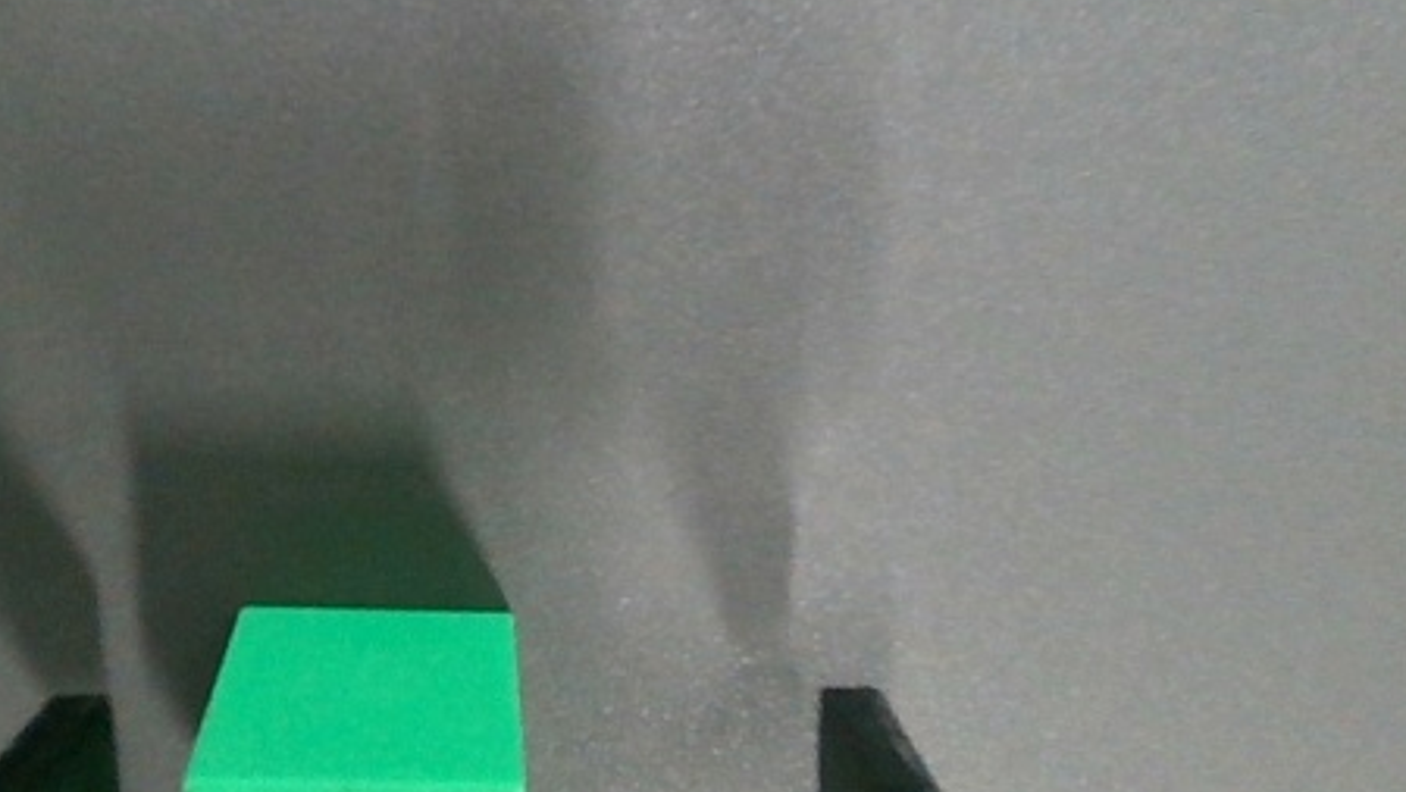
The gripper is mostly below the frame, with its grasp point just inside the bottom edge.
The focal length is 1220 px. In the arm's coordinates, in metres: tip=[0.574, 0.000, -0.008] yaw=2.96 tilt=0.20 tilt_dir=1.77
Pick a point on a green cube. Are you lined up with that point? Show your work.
Green cube: at (355, 787)
Spot straight below the gripper: (472, 772)
Error right in the image ≈ -0.012 m
Error up in the image ≈ 0.026 m
Image right, in the arm's axes = (cos(yaw), sin(yaw)) = (cos(2.96), sin(2.96)) = (-0.984, 0.181)
Image up, in the arm's axes = (-sin(yaw), cos(yaw)) = (-0.181, -0.984)
Move = error right × image right + error up × image up = -0.012 × (-0.984, 0.181) + 0.026 × (-0.181, -0.984) = (0.007, -0.028) m
New position = tip + move = (0.574, 0.000) + (0.007, -0.028) = (0.581, -0.028) m
Distance to move = √(0.007² + (-0.028)²) = 0.029 m
Lined up (within 0.02 m)? 0.029 ≥ 0.02, so no
